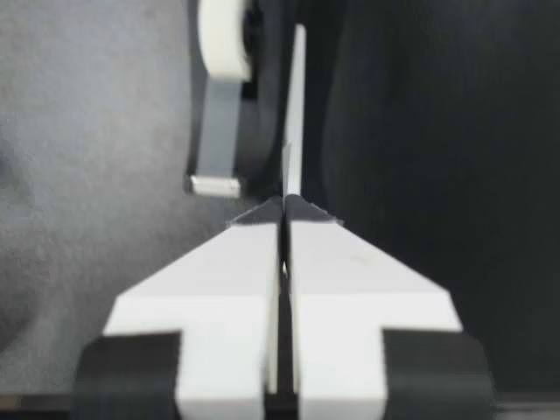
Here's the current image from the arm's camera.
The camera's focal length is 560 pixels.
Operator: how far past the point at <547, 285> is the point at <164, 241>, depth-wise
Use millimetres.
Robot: Estimated 48 millimetres.
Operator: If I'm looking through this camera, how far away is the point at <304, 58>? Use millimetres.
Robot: 340 millimetres, roughly.
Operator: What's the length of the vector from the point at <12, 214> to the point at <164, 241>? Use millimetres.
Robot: 113 millimetres or so.
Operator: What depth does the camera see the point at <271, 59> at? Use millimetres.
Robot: 302 millimetres from the camera.
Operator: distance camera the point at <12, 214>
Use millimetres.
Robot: Around 389 millimetres.
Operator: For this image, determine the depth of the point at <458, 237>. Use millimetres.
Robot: Somewhere near 329 millimetres.
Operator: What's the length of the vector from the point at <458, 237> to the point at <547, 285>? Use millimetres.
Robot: Close to 56 millimetres.
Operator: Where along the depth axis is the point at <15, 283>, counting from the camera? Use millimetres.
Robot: It's about 391 millimetres away.
